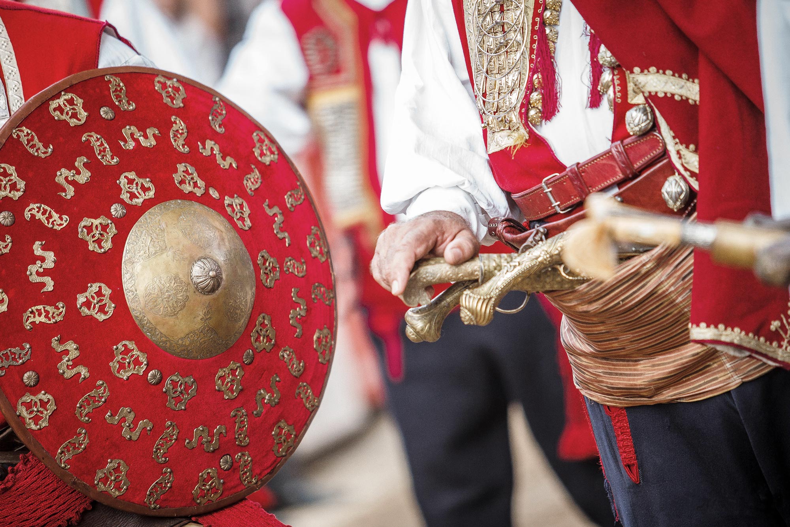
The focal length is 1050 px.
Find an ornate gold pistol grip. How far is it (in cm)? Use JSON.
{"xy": [449, 274], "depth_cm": 100.7}
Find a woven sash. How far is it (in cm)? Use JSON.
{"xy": [644, 337], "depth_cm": 105.1}
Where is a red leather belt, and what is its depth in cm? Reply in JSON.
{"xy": [605, 177], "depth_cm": 104.7}
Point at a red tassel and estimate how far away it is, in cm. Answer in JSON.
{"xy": [546, 74], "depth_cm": 109.5}
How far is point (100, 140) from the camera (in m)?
1.083
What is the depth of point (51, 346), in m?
1.012
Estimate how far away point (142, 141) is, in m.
1.122
